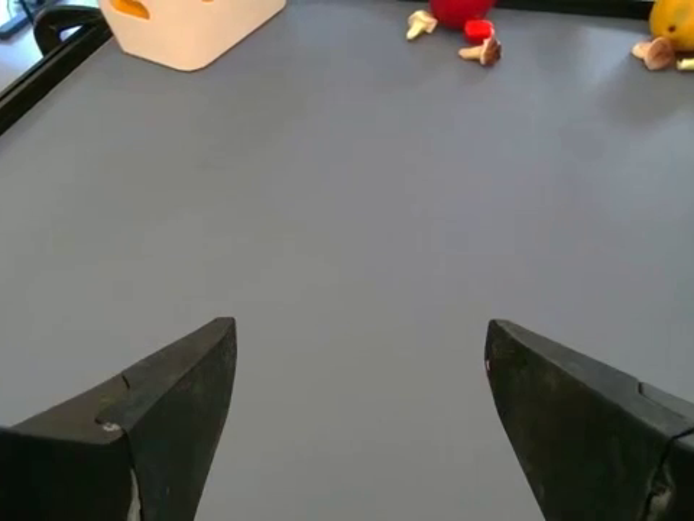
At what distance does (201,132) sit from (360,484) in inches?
12.50

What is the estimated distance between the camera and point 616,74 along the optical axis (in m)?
0.446

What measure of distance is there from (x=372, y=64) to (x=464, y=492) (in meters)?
0.391

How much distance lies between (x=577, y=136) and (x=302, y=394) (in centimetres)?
30.5

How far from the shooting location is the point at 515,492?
231 mm

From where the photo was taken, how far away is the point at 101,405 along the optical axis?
0.065 m

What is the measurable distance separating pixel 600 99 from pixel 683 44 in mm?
95

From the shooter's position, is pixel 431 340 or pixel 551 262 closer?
pixel 431 340

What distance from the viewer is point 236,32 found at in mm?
486

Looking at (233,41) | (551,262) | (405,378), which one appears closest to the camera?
(405,378)

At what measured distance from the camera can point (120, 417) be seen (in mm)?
62

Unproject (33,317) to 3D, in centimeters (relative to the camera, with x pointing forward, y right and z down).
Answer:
(29.3, -20.8, 3.8)

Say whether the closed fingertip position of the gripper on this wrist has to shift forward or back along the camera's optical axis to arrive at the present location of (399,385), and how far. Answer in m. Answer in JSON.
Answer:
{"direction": "forward", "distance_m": 0.155}

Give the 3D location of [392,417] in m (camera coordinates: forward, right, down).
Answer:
(0.254, 0.024, 0.085)

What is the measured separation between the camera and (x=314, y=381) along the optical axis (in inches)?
10.50

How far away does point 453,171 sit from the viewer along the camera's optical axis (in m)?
0.372

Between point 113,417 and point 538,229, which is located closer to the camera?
point 113,417

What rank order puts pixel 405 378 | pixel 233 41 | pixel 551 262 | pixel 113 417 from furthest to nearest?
pixel 233 41, pixel 551 262, pixel 405 378, pixel 113 417

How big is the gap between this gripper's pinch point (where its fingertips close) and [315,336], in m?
0.178

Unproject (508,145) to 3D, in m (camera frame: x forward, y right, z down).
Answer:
(0.389, 0.129, -0.093)

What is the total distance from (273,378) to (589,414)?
216 mm

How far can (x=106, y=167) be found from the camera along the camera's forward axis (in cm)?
38.4

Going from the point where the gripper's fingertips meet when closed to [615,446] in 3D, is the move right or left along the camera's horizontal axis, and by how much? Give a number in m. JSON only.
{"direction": "right", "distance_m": 0.036}

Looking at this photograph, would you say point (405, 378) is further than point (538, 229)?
No

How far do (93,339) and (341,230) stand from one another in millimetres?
180

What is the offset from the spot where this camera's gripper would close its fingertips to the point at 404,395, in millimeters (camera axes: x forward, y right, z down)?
(152, 30, 55)

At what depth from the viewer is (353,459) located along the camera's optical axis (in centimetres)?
24.1
